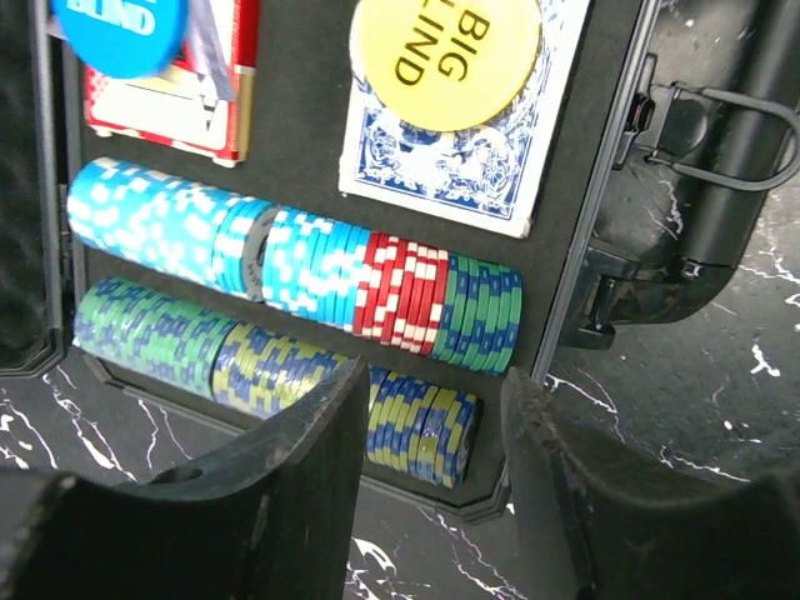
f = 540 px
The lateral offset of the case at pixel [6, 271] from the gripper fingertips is 7.7 inches left.
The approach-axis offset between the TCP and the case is 3.4 inches.
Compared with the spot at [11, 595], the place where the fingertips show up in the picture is higher.
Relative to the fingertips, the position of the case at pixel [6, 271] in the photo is higher.
